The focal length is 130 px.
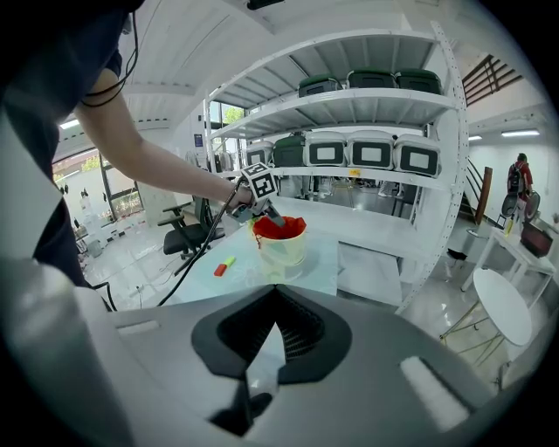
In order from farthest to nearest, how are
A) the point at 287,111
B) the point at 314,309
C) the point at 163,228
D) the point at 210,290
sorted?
the point at 163,228 > the point at 287,111 > the point at 210,290 > the point at 314,309

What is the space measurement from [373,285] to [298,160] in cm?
117.3

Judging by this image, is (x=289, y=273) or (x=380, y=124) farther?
(x=380, y=124)

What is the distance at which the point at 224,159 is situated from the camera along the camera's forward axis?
167.25 inches

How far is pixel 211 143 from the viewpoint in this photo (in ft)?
3.900

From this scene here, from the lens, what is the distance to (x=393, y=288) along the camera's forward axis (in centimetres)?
80.2

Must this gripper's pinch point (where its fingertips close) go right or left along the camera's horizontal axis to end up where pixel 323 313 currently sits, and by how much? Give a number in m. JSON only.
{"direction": "right", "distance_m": 0.031}

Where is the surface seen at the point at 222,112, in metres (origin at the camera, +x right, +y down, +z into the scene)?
(-2.127, -4.054, 3.848)

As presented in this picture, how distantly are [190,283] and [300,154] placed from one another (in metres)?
1.028

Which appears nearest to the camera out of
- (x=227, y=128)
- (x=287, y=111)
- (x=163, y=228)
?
(x=287, y=111)

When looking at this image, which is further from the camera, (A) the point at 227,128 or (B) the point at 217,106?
(B) the point at 217,106

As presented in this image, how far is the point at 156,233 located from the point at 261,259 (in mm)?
3249

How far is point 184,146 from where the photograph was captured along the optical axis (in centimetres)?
315.3

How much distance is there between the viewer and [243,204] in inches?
13.76

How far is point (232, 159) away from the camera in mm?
4637

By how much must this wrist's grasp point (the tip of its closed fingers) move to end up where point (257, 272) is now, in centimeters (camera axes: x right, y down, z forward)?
(-8.3, 16.0, 40.5)

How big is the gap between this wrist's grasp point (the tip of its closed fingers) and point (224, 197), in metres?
0.290

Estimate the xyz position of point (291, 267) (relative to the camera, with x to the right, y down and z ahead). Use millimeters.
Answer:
(41, 161, 436)

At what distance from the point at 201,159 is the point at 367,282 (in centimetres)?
494.5

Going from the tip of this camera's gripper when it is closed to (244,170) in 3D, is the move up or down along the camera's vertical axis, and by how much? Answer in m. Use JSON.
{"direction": "up", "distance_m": 0.184}

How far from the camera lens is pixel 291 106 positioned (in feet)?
2.085

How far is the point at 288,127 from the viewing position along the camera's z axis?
3.953 feet

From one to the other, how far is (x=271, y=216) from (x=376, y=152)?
768 millimetres

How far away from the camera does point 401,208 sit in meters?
1.095

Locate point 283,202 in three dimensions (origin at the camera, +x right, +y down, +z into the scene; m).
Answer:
(0.044, -0.194, 1.422)

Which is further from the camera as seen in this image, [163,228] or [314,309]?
[163,228]

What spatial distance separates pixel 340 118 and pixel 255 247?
1195mm
